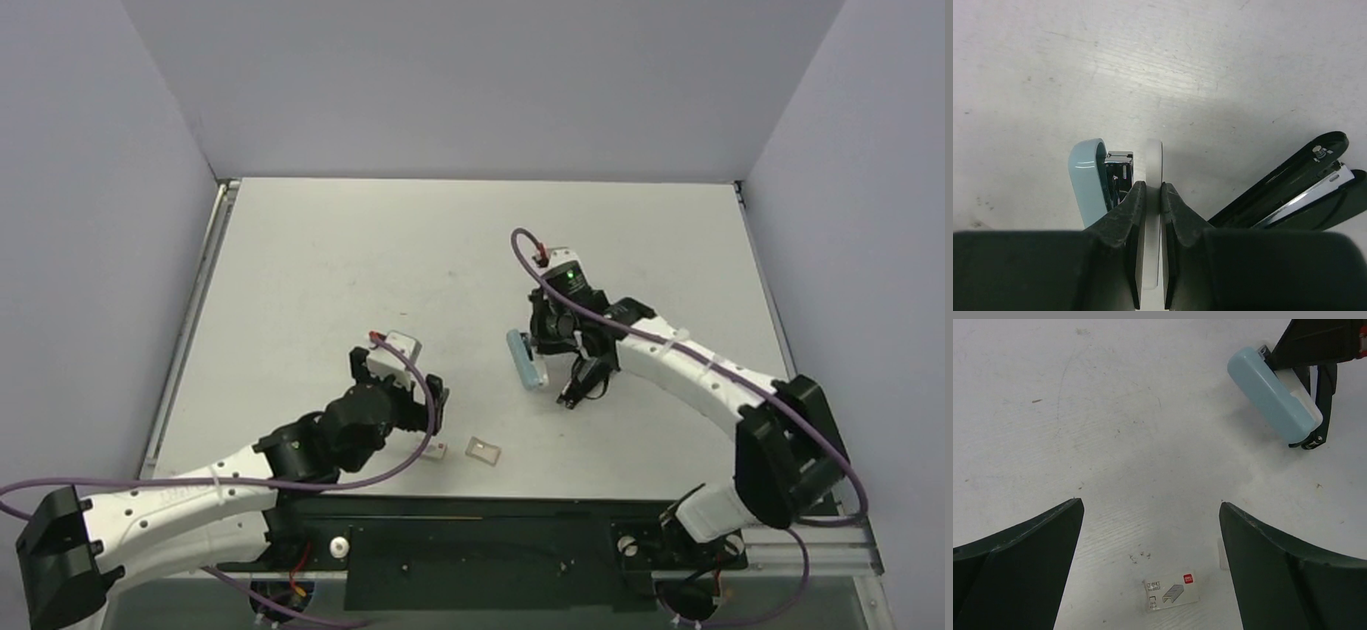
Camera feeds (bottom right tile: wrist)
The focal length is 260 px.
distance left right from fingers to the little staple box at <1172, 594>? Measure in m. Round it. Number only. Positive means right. +0.02
